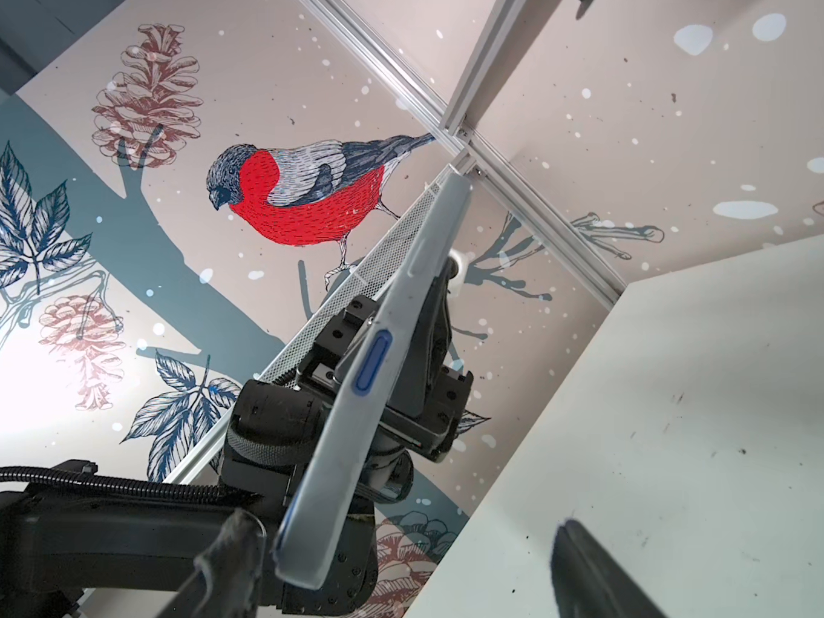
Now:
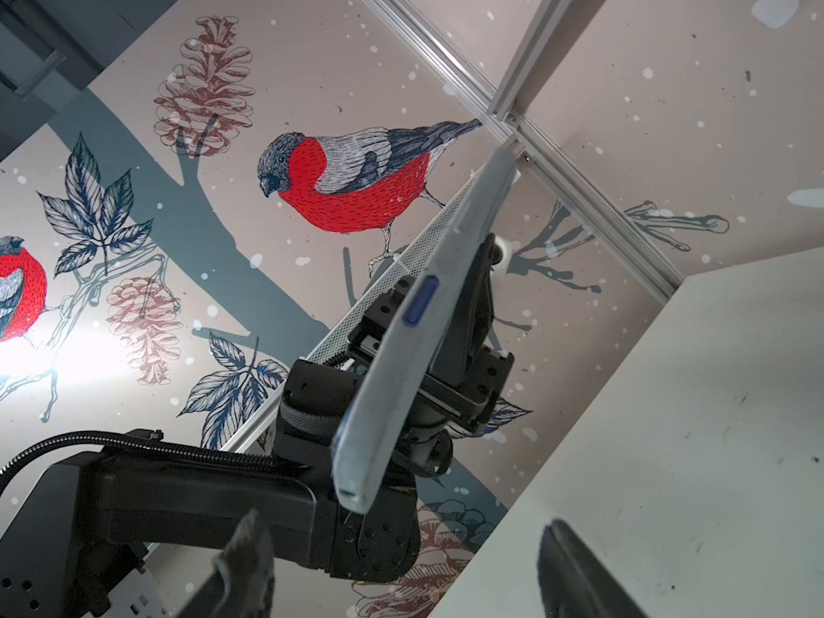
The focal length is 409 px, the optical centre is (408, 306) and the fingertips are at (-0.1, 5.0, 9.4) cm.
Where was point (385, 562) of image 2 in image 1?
[341, 594]
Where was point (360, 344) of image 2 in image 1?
[312, 374]
